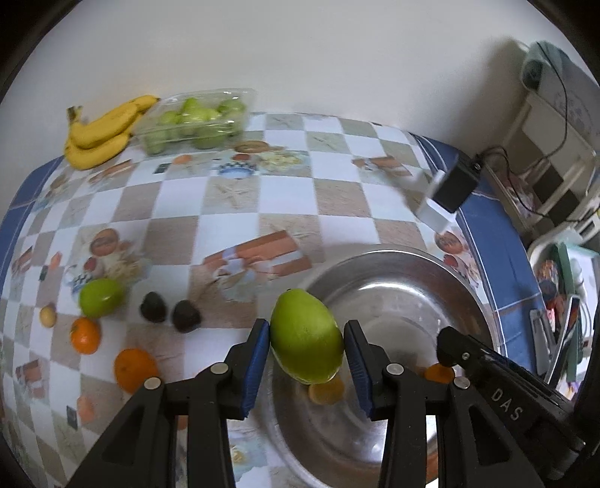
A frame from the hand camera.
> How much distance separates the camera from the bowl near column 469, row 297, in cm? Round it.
The distance between the camera and the bowl near column 469, row 297 comes out to 20 cm.
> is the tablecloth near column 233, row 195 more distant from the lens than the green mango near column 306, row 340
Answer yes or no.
Yes.
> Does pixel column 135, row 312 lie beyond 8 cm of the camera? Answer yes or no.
Yes.
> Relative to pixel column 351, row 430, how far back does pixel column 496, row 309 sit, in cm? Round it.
The depth offset of pixel column 496, row 309 relative to pixel column 351, row 430 is 7 cm.
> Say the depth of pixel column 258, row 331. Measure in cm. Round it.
Pixel column 258, row 331 is at a depth of 10 cm.
